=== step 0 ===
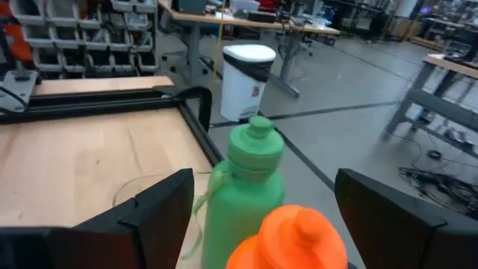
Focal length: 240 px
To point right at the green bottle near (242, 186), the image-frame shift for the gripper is down.
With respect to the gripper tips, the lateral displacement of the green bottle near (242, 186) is 1 centimeter to the left.
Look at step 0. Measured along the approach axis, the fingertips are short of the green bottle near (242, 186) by 7 centimeters.
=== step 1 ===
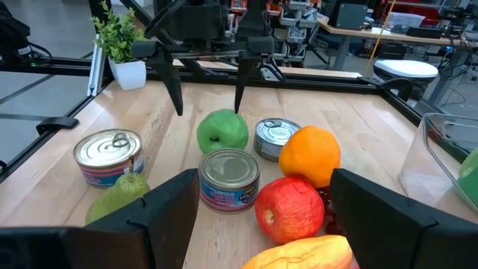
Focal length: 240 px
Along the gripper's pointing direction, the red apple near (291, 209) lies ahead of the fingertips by 10 centimeters.
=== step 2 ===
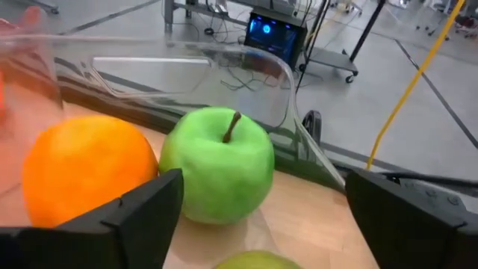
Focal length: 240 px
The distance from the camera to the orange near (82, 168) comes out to 12 centimeters.
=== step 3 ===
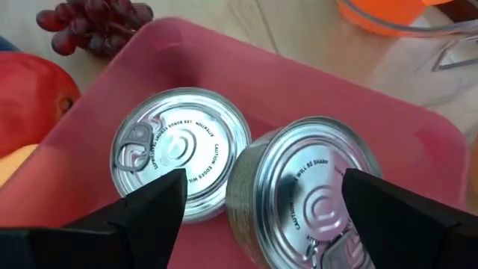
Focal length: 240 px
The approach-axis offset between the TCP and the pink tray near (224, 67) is 6 centimeters.
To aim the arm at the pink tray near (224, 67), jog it 2 centimeters to the left and 4 centimeters up.
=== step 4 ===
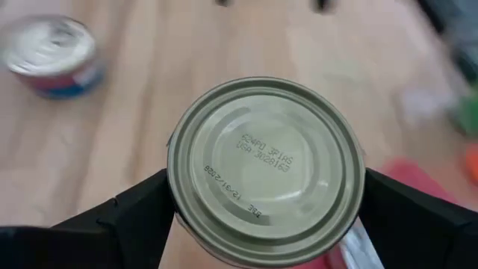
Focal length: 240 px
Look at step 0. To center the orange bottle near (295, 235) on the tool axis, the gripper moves 2 centimeters to the right and 3 centimeters down.
